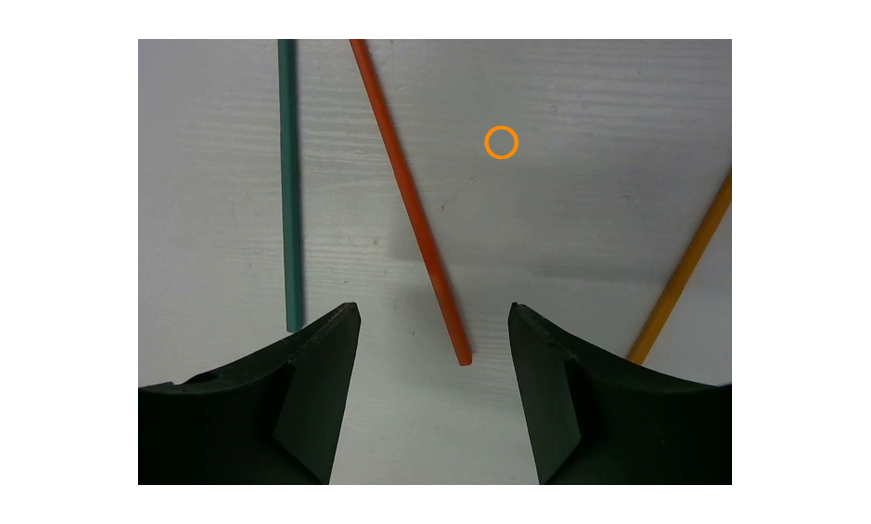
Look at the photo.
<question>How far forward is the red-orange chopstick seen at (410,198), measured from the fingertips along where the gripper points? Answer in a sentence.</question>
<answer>Along the gripper's pointing direction, the red-orange chopstick seen at (410,198) lies ahead of the fingertips by 4.0 cm.</answer>
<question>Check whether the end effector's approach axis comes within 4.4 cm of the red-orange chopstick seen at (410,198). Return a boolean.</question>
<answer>True</answer>
